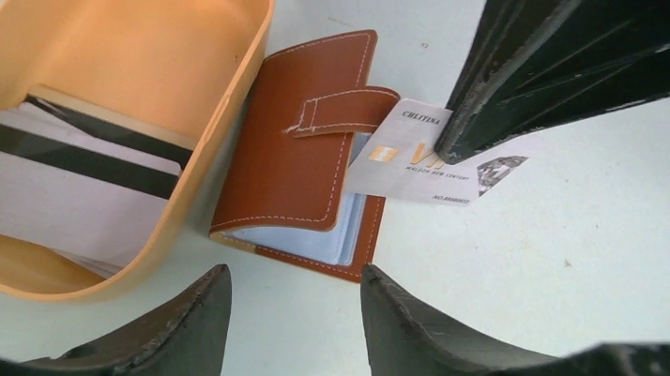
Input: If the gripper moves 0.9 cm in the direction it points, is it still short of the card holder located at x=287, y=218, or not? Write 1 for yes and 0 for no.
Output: 1
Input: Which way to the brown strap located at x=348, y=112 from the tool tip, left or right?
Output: right
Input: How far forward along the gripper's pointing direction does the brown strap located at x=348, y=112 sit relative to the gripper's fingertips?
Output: 2 in
